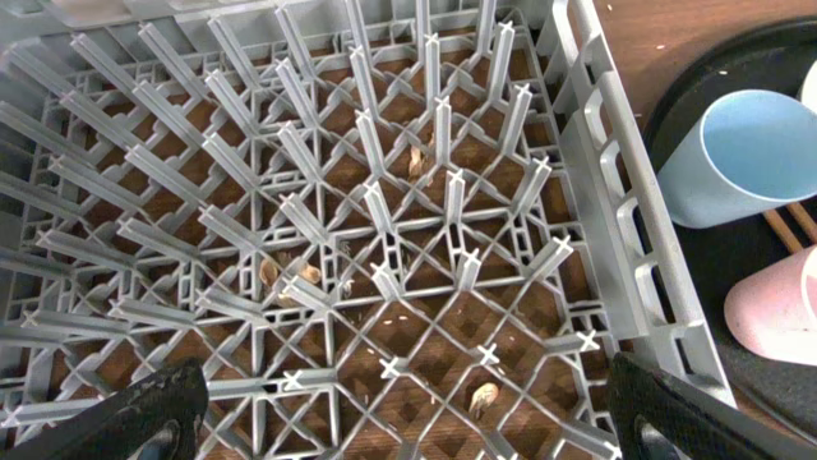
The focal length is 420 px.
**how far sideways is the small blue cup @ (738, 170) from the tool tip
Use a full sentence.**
I need to move sideways to line up with the small blue cup @ (738, 170), and the move is 0.240 m right.

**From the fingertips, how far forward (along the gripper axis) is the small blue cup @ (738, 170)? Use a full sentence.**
The fingertips would draw level with the small blue cup @ (738, 170) after a forward move of 0.217 m.

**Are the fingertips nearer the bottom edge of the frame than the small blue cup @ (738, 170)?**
Yes.

